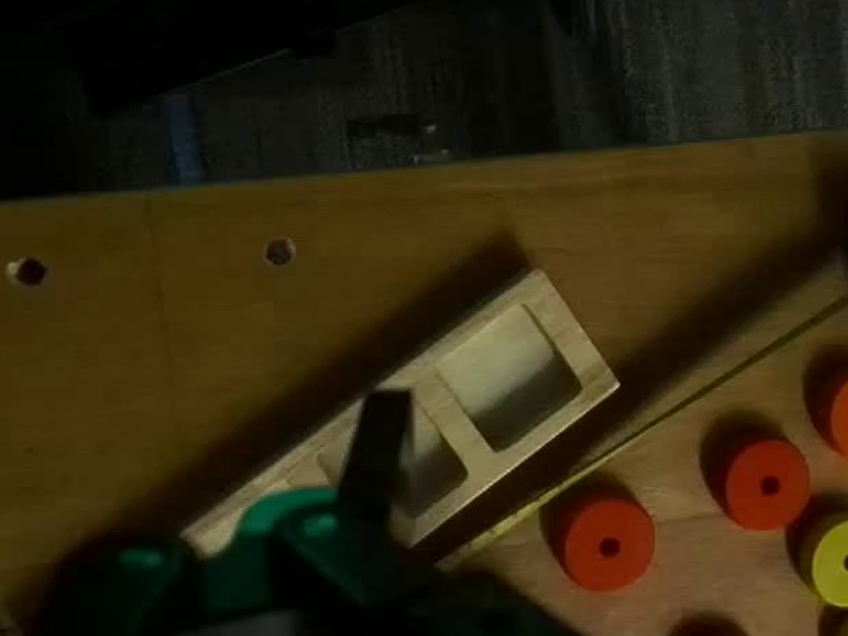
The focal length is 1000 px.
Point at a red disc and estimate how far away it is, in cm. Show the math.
Pixel: (763, 485)
Endpoints: (732, 518), (800, 450)
Size in pixels = √((800 − 732)² + (518 − 450)²) = 96 px
Real size ≈ 3.7 cm
Distance = focal length × real size ÷ size in pixels = 1000 × 3.7 ÷ 96 = 38.5 cm
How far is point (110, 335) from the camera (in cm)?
34.2
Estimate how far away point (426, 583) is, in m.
0.097
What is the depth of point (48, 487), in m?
0.343
